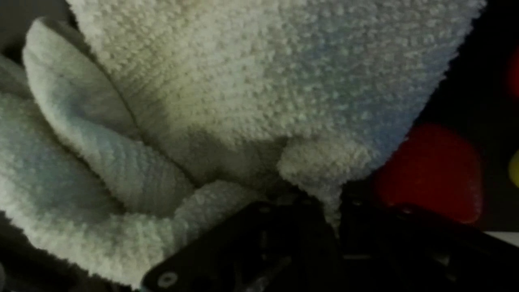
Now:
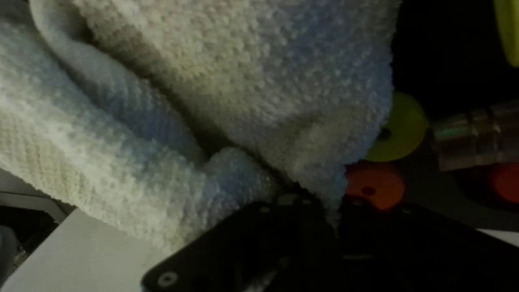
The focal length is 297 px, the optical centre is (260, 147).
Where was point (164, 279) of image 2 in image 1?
on the gripper
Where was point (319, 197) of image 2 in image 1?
on the gripper
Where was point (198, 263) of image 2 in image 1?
on the gripper
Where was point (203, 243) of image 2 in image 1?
on the gripper
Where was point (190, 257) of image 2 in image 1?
on the gripper
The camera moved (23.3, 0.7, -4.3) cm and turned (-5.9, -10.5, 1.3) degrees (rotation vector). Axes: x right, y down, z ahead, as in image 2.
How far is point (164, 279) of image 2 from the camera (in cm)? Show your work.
In image 1: it moves with the camera, so can't triangulate
Depth ≈ 8.2 cm
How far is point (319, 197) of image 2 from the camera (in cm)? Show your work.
In image 1: it moves with the camera, so can't triangulate
Depth ≈ 13.2 cm
